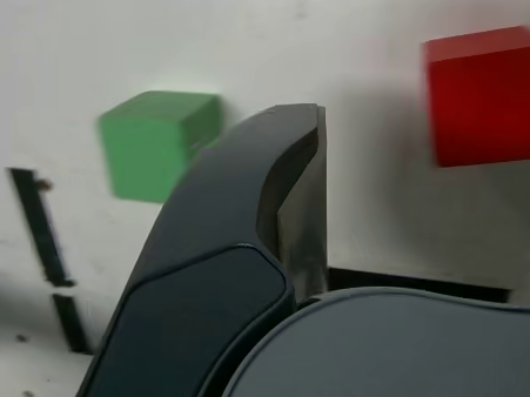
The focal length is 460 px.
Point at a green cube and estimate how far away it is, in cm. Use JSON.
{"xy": [154, 134], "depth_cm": 19.4}
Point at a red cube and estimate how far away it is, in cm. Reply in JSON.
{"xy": [485, 75], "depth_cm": 15.4}
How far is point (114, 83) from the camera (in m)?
0.232
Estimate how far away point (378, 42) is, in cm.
19.2
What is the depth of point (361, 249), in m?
0.243
